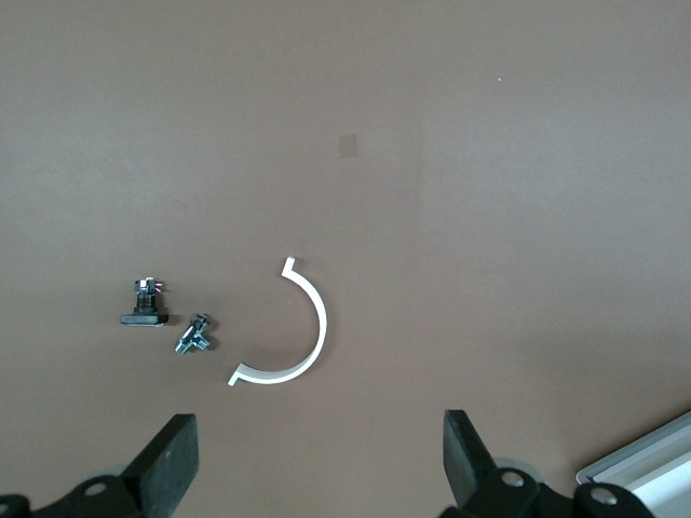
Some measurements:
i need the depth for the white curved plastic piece 57.4 cm.
